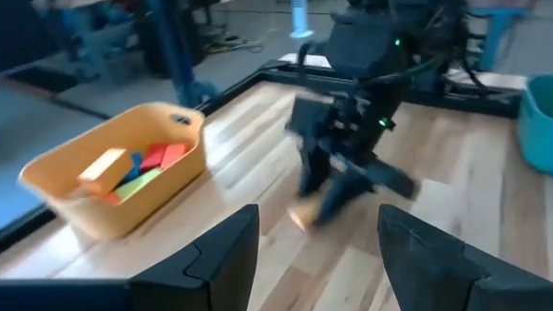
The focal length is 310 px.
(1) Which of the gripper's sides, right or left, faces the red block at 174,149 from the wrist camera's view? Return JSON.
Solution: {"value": "left"}
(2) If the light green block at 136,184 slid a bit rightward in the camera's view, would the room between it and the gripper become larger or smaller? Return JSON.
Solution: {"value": "smaller"}
